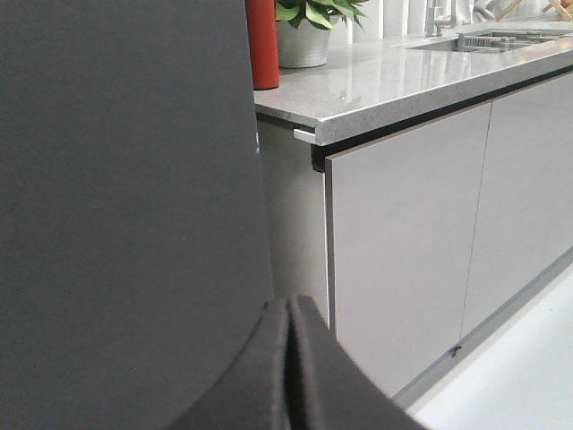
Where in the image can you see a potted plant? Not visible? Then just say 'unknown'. x=309, y=27
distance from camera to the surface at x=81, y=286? 433 millimeters
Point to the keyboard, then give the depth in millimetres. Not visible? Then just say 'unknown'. unknown
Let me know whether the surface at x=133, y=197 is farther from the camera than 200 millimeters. yes
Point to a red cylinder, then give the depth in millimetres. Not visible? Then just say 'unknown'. x=262, y=45, 906 millimeters
